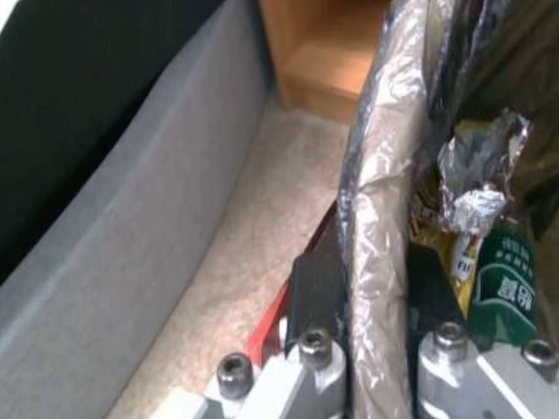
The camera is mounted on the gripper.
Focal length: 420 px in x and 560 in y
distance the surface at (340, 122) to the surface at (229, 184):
18.9cm.
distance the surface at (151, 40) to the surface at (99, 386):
30.5cm.
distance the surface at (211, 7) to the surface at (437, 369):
51.2cm.
